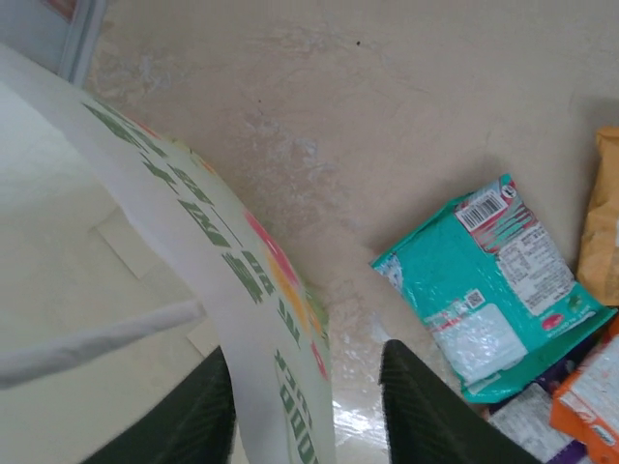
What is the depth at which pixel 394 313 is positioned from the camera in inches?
13.25

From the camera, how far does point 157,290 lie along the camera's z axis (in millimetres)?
357

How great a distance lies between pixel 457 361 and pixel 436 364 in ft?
0.106

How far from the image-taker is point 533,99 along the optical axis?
325 millimetres

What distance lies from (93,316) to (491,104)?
16.43 inches

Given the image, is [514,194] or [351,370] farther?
[351,370]

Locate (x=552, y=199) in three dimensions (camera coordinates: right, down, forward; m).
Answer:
(0.216, -0.026, 0.326)

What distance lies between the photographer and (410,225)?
33.3cm

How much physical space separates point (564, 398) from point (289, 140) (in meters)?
0.309

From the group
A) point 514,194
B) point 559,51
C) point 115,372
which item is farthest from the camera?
point 115,372

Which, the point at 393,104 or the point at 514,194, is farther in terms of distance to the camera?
the point at 393,104

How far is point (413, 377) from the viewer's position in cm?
8.2

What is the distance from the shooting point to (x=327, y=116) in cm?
33.4

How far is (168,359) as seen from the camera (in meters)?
0.361

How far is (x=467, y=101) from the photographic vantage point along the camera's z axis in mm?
328

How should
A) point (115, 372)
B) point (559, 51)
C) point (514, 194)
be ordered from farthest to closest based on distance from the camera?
point (115, 372) → point (559, 51) → point (514, 194)

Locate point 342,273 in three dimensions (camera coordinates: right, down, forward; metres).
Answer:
(0.033, 0.039, 0.338)

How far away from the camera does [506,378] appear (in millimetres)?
306

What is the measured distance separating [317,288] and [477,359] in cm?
14.3

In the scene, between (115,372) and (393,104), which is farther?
(115,372)

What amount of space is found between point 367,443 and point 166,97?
0.365m

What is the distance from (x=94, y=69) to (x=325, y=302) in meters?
0.302

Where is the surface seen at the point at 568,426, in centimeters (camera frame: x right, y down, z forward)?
(20.4, 15.3, 29.0)
